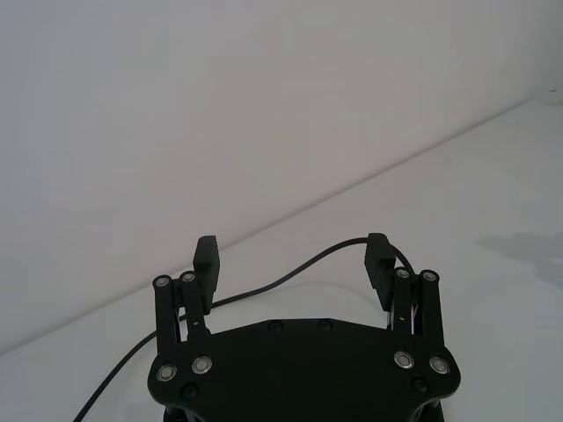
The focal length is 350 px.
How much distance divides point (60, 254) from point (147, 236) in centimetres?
9.0

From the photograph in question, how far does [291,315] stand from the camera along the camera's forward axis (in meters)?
0.350

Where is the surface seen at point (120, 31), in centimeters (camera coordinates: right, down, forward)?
(-15.2, -17.2, 32.5)

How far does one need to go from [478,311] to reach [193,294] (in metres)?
0.258

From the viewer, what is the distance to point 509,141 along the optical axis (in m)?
0.556

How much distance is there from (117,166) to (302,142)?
229mm

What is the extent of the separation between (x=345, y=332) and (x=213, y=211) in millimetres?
344

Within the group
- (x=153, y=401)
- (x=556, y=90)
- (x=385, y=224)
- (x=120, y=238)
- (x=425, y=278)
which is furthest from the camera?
(x=556, y=90)

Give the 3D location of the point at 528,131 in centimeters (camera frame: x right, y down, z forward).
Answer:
(41.2, -13.5, 56.9)

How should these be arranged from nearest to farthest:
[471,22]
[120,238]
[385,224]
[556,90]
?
[120,238] → [385,224] → [471,22] → [556,90]

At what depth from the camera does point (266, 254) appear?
18.10 inches

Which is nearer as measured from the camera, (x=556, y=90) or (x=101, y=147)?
(x=101, y=147)

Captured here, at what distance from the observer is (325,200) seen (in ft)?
1.728

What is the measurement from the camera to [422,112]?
547mm

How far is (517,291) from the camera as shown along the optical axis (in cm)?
30.1

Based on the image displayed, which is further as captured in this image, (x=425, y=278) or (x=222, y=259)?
(x=222, y=259)

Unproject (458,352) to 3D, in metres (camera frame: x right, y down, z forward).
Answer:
(0.138, 0.108, 0.266)

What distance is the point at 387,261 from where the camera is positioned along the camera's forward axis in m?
0.158

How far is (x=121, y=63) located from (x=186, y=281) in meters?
0.278

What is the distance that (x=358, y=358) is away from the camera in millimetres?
104

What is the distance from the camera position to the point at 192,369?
102 millimetres

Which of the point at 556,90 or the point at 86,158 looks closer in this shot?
the point at 86,158

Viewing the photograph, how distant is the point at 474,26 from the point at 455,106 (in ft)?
0.396
